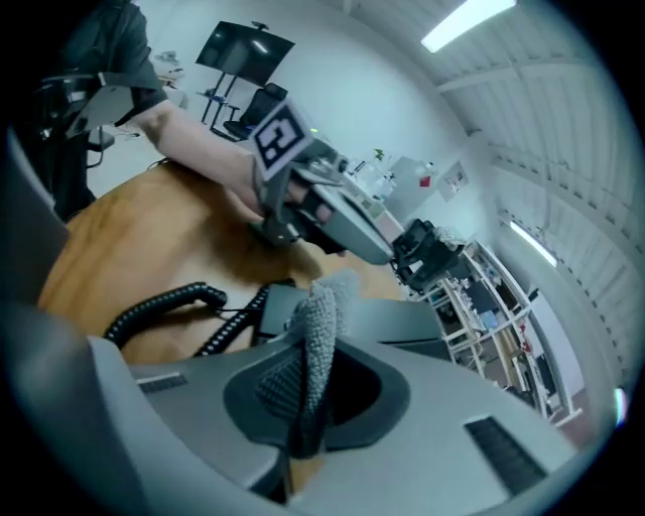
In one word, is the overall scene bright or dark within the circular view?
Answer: Bright
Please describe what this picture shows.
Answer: A fisheye view from a gripper holding a grey cloth above a wooden table, with a person's arm operating another device bearing a square black-and-white marker in a white-walled room.
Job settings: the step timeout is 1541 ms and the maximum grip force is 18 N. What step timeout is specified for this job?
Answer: 1541 ms
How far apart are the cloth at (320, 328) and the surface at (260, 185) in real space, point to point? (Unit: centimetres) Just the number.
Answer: 14.2
